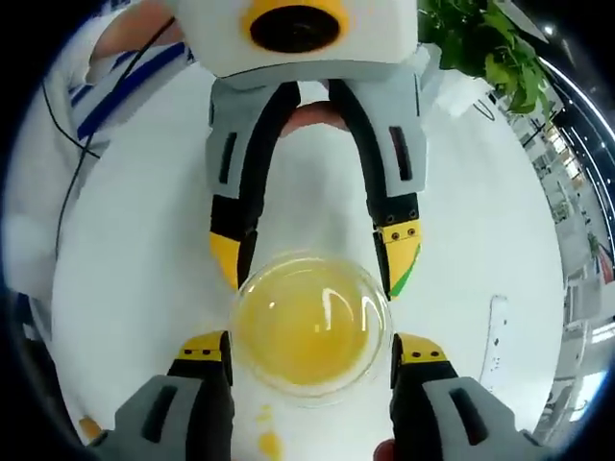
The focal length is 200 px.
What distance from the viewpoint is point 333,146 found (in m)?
0.202

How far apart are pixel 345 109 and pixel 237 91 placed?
0.174 feet

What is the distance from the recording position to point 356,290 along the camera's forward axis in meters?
0.148

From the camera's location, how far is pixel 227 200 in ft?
0.320

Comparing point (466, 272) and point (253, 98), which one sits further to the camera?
point (466, 272)

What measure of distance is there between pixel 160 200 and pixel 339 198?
0.168 m

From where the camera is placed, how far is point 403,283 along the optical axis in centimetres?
11.1

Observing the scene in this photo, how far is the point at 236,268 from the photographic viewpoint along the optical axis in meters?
0.110

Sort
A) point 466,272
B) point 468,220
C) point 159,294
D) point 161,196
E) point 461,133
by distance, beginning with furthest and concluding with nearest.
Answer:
point 461,133 → point 468,220 → point 466,272 → point 161,196 → point 159,294

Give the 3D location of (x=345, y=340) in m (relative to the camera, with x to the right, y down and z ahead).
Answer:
(0.021, 0.075, 0.135)

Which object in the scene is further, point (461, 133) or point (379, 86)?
point (461, 133)

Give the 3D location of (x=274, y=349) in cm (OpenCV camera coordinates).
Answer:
(-2.9, 7.4, 12.0)

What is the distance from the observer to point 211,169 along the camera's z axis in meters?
0.090

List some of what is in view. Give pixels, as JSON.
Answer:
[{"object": "clear round Petri dish", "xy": [309, 327]}, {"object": "green plant", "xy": [490, 48]}]

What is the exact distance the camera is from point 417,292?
16.2 centimetres

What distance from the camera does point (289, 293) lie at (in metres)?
0.137

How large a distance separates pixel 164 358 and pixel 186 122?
252 millimetres

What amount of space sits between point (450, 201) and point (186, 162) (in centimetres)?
30.1
